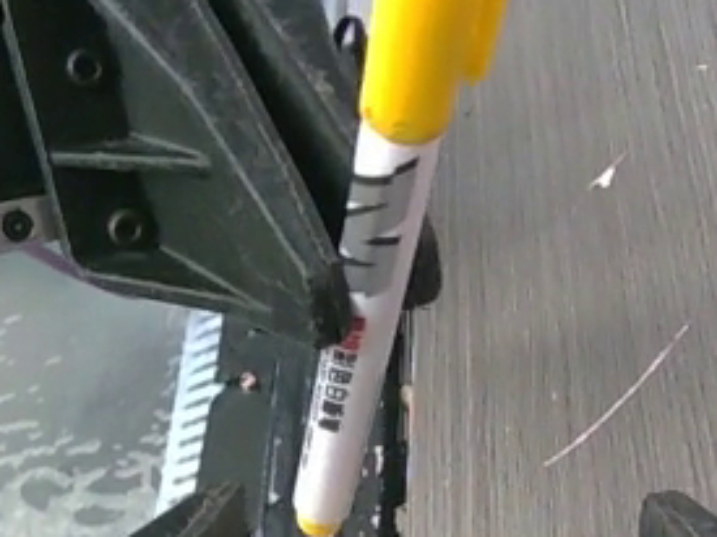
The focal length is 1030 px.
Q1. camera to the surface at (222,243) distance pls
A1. Approx. 17.1 cm

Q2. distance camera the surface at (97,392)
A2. Approx. 58.0 cm

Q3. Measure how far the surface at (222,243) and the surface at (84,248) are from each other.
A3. Approx. 4.2 cm

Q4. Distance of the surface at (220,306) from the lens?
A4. Approx. 17.3 cm

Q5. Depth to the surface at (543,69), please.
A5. Approx. 53.6 cm

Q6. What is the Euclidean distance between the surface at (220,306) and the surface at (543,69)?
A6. Approx. 39.7 cm

